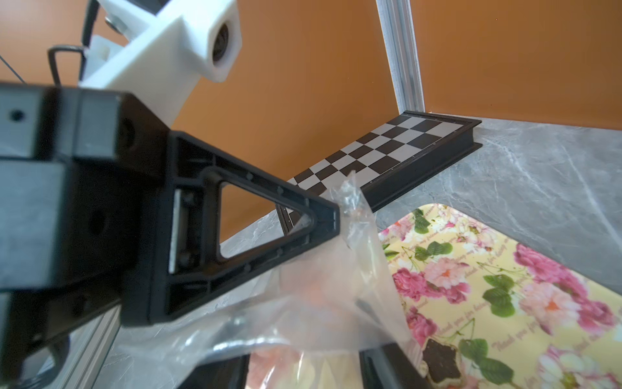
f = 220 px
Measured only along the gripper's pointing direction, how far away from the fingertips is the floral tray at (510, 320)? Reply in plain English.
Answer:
The gripper's remaining advance to be level with the floral tray is 4.1 centimetres.
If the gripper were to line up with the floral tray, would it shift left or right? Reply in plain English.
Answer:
With the gripper as reference, the floral tray sits to the right.
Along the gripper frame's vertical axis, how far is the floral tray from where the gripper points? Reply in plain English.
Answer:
In the gripper frame, the vertical correction needed to align with the floral tray is 6.3 centimetres down.
